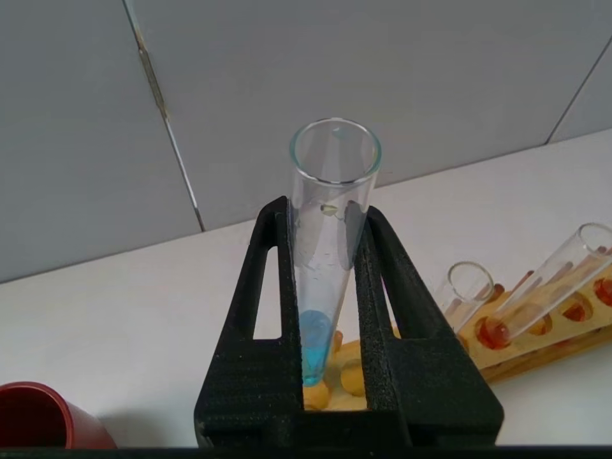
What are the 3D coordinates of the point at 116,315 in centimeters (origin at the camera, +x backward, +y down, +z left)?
(-36.5, 7.9, 17.2)

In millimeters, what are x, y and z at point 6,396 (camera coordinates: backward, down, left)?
(-242, 103, 184)

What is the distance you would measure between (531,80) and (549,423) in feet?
0.983

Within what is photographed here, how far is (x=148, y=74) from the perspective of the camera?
269mm

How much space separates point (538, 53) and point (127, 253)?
1.401 feet

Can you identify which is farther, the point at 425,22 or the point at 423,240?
the point at 423,240

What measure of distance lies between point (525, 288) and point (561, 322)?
6.7cm

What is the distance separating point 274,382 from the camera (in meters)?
0.074

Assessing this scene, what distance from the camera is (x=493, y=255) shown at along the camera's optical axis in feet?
1.318

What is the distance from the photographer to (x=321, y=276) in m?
0.124

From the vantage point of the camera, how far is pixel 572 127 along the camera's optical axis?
481 mm

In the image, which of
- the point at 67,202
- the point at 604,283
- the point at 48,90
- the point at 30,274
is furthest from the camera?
the point at 30,274

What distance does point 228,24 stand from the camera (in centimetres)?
26.0

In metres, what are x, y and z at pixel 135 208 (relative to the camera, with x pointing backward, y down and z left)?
(-0.362, -0.019, 0.153)

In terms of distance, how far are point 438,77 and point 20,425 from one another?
0.410 meters

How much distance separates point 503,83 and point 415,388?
391mm

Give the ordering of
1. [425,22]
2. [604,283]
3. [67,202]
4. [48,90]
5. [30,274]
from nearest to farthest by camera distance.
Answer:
[48,90] < [604,283] < [425,22] < [67,202] < [30,274]

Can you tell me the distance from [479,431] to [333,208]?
0.056m

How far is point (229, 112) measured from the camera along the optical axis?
315 millimetres

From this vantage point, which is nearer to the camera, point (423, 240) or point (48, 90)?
point (48, 90)

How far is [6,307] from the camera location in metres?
0.370

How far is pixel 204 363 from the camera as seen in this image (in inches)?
13.40

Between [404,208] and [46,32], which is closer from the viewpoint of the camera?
[46,32]
